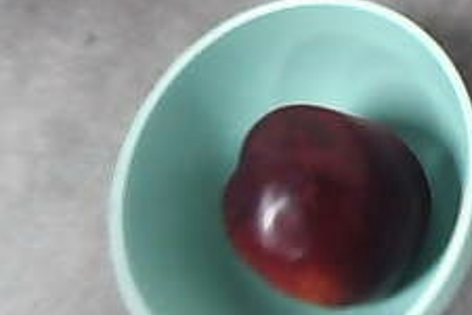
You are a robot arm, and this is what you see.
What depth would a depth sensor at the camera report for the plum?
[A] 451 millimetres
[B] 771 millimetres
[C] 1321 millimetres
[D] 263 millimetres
[D]
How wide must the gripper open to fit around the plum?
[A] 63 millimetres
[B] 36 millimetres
[A]
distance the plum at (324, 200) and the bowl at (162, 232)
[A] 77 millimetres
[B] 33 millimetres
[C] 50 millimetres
[A]
